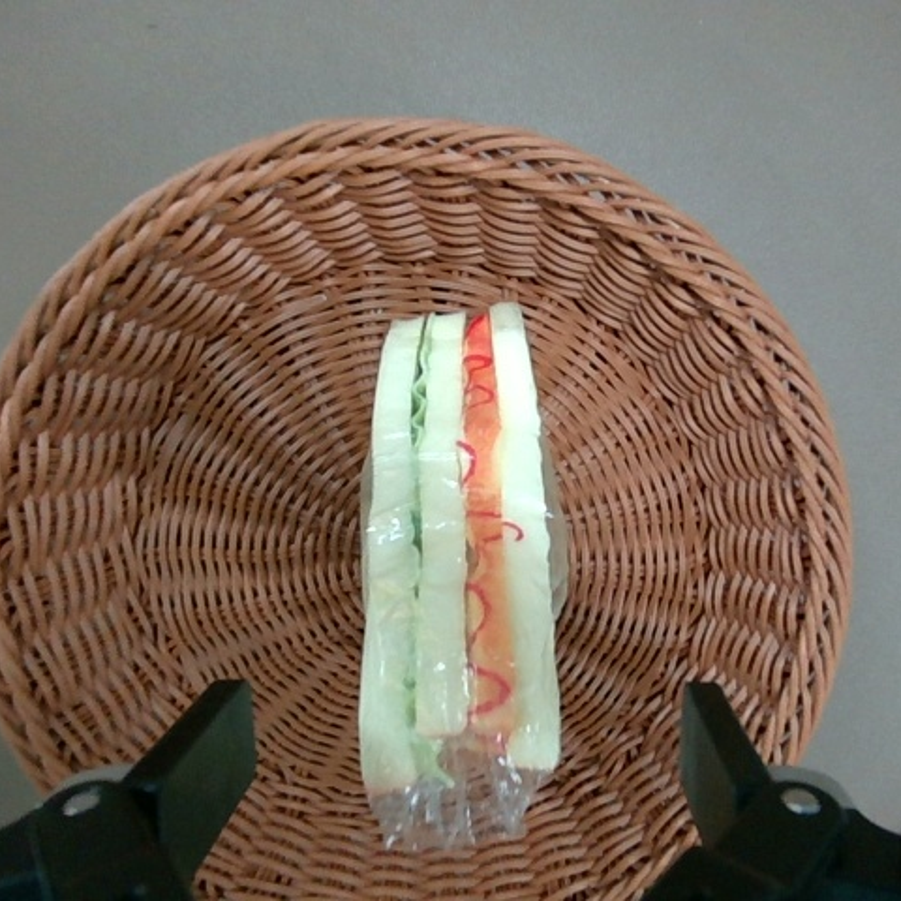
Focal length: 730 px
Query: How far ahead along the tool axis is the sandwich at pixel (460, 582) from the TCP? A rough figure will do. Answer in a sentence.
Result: Looking down the gripper's axis, the fingertips are behind the sandwich at pixel (460, 582) by 2 cm.
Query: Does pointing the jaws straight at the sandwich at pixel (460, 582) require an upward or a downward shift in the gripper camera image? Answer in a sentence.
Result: For pointing at the sandwich at pixel (460, 582), the required shift in the wrist image is up.
